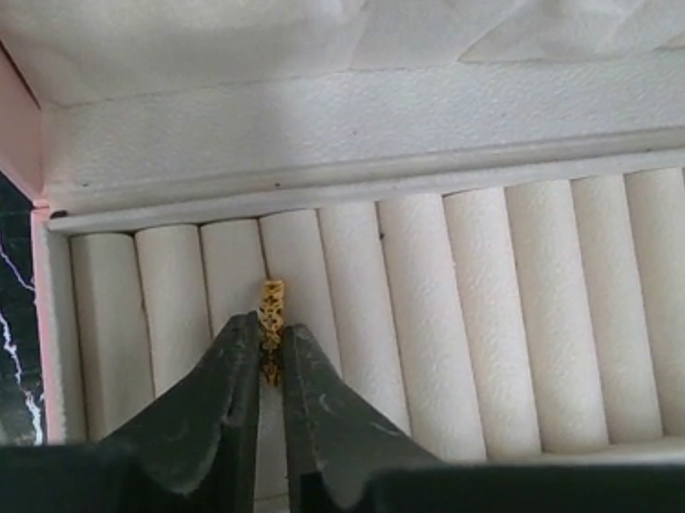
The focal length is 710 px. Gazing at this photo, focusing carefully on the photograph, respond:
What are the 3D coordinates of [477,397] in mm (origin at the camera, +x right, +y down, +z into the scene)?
(29, 30, 157)

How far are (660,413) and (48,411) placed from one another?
0.427ft

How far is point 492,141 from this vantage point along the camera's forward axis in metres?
0.15

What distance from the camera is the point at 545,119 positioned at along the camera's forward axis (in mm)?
148

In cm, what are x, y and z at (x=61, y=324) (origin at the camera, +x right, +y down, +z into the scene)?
(-5.5, 1.3, 13.5)

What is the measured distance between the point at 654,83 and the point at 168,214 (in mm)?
104

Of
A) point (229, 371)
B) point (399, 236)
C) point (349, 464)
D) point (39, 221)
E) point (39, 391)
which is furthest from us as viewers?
point (39, 391)

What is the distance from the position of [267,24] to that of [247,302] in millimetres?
62

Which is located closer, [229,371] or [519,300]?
[229,371]

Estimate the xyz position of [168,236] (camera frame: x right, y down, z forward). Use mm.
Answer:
(-37, -4, 148)

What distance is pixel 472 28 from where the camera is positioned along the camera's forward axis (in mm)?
125

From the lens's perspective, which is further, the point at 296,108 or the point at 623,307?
the point at 623,307

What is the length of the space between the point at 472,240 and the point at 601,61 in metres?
0.04

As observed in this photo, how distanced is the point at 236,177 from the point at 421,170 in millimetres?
38

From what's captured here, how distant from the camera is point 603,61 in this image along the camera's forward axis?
15.1 centimetres

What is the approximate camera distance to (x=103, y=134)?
0.14m

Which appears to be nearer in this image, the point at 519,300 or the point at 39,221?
the point at 39,221

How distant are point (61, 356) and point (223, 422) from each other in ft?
0.18

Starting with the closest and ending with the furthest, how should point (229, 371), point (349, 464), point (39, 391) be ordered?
1. point (349, 464)
2. point (229, 371)
3. point (39, 391)

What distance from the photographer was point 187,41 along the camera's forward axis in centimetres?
11.4

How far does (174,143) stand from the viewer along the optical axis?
0.14 metres

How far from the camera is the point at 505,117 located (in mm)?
147

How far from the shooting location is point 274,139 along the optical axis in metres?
0.14
